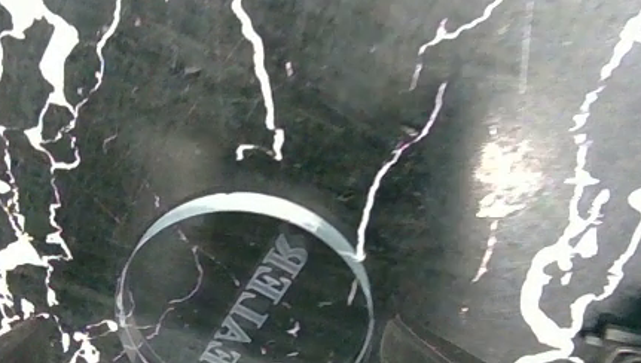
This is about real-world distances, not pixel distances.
The Euclidean distance from the spot at (439, 314) to the spot at (510, 234) measures 2.6 centimeters.
The camera sees the spot at (603, 342) at a depth of 15.9 centimeters.
Between the spot at (439, 314) and the spot at (250, 70), the one more in the foreground is the spot at (250, 70).
The straight-line distance between the spot at (411, 30) and the spot at (250, 70) is 3.3 centimeters.
